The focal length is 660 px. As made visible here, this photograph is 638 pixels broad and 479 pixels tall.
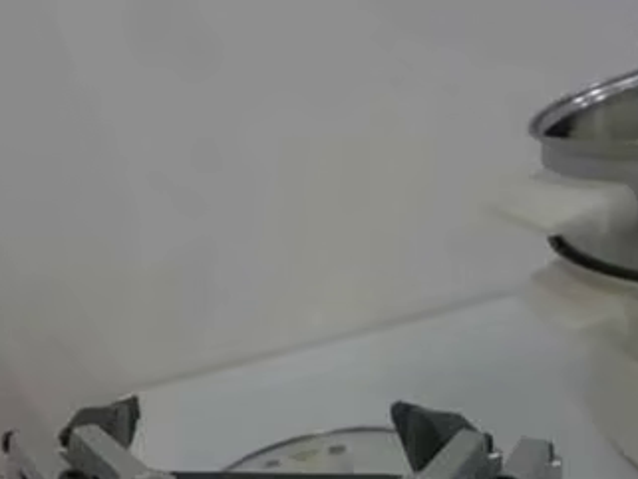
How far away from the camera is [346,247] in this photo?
2.352 feet

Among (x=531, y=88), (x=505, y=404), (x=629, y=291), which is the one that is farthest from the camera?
(x=531, y=88)

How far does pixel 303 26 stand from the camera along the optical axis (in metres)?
0.65

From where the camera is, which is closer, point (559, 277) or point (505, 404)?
point (559, 277)

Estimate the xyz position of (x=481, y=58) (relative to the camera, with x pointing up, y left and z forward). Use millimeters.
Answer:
(176, -156, 661)

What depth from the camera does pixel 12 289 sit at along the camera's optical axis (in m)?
0.73

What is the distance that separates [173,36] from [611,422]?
1.681 feet

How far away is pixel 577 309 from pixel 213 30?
44.5cm

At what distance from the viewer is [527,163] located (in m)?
0.69

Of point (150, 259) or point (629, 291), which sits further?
point (150, 259)

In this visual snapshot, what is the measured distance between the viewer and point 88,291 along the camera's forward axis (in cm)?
73.1

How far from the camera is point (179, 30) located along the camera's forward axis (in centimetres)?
65.3

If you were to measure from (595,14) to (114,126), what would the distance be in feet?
1.59

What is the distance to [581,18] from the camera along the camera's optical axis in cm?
65.0

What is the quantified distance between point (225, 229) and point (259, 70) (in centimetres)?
17.2

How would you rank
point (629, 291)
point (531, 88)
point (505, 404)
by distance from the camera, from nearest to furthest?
1. point (629, 291)
2. point (505, 404)
3. point (531, 88)

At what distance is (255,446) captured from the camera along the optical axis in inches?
22.65

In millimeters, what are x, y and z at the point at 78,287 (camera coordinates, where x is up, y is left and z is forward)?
(-55, 279, 729)

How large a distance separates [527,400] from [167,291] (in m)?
0.40

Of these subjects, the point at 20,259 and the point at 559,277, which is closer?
the point at 559,277

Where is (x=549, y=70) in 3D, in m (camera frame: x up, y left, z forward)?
(0.164, -0.221, 0.666)

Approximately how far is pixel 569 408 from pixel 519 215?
223 mm

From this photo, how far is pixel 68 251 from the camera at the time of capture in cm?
71.8
